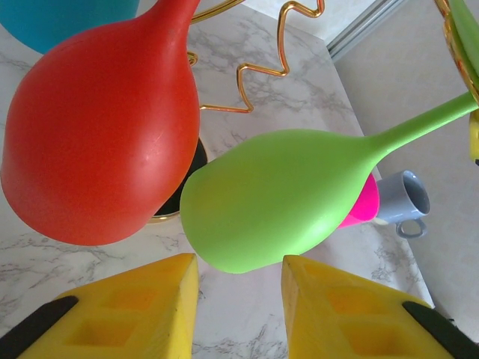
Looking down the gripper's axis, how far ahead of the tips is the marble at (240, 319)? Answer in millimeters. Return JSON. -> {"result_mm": 149}
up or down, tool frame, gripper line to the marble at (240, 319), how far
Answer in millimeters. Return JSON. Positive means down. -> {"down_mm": 242}
